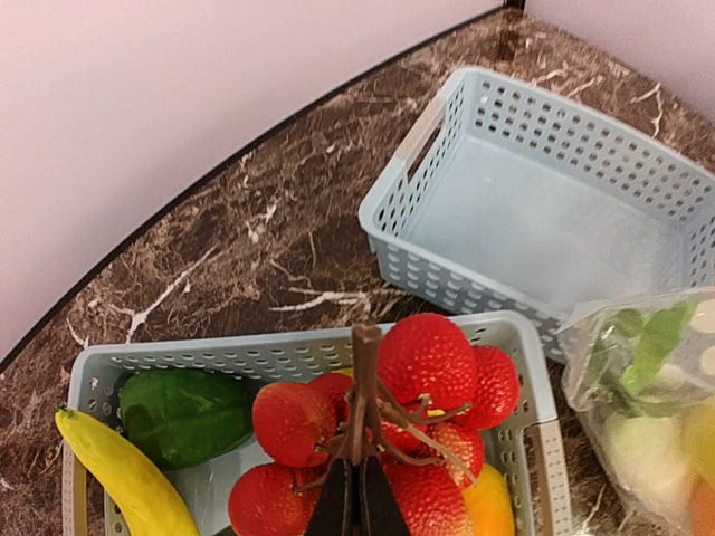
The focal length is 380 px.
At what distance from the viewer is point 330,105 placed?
42.2 cm

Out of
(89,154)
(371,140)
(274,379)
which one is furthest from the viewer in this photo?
(371,140)

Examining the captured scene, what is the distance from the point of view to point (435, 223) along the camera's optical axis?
326mm

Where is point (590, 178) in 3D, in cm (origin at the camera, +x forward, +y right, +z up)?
(32.2, 24.2, 9.1)

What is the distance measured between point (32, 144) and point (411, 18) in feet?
1.61

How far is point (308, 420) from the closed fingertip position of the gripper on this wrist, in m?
0.05

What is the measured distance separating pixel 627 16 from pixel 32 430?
1.00 m

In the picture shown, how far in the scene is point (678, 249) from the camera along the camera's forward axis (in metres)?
0.29

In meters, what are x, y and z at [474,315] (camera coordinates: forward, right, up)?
(0.201, 0.069, -0.025)

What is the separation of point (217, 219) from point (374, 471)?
32.3 cm

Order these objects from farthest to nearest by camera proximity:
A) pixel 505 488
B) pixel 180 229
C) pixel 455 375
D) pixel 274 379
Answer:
pixel 180 229 > pixel 274 379 > pixel 505 488 > pixel 455 375

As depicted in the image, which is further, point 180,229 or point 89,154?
point 180,229

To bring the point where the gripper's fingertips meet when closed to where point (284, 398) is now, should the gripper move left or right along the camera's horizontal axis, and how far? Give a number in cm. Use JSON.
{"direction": "left", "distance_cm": 2.8}

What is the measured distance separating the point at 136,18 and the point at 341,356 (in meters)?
0.32

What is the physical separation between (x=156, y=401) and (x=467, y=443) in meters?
0.18

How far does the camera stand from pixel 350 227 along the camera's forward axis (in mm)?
338

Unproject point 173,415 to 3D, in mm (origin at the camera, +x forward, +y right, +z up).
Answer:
(208, -107, -90)

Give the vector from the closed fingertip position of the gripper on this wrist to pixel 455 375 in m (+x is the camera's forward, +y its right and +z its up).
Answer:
(0.035, 0.035, 0.017)

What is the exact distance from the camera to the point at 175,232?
357 millimetres

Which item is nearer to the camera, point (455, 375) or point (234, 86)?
point (455, 375)

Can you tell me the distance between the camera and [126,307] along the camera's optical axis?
1.059ft

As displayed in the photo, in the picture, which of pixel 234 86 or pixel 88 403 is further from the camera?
pixel 234 86

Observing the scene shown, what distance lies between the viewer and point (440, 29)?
0.51m

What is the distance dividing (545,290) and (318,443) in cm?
23.6

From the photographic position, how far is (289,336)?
204 mm

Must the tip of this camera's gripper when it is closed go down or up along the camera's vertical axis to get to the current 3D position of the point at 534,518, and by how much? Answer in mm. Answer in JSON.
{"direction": "down", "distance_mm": 84}

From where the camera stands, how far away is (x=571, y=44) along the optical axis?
468 mm
